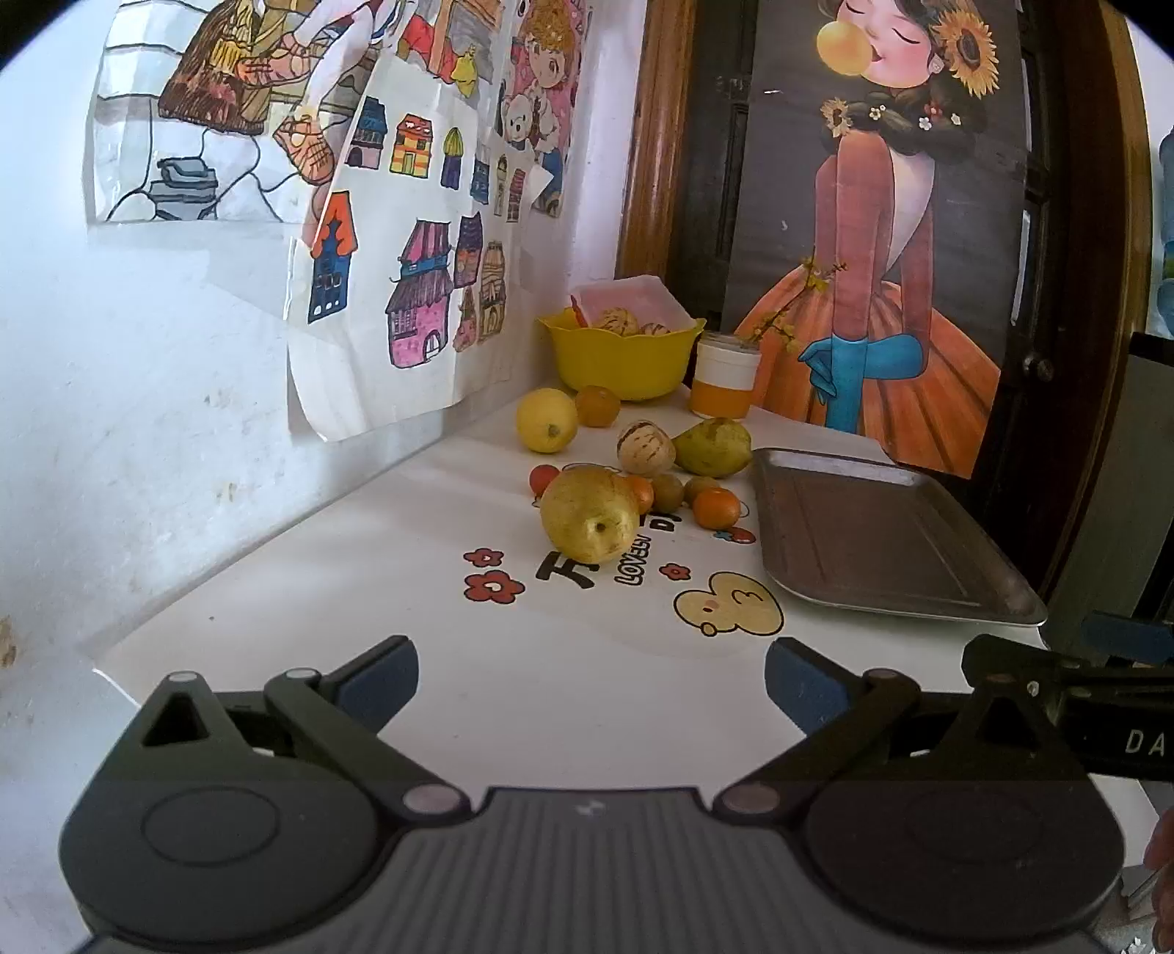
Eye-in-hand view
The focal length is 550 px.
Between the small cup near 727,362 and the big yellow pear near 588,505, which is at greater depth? the small cup
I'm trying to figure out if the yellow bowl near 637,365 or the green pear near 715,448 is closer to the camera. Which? the green pear
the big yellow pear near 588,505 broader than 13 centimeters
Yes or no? no
